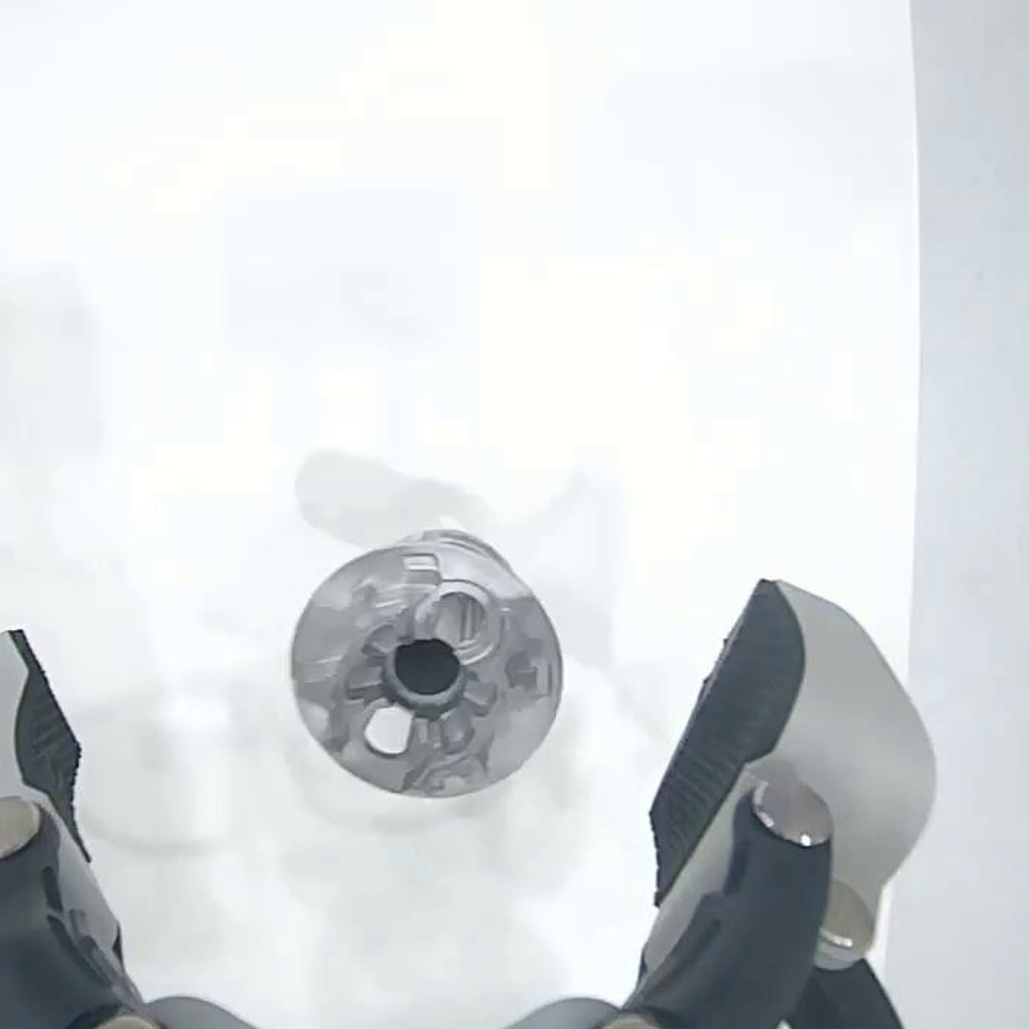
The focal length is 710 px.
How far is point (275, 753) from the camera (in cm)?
22.3
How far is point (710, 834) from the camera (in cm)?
7.9
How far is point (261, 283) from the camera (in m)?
0.186
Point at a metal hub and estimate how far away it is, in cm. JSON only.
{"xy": [425, 683], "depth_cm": 15.6}
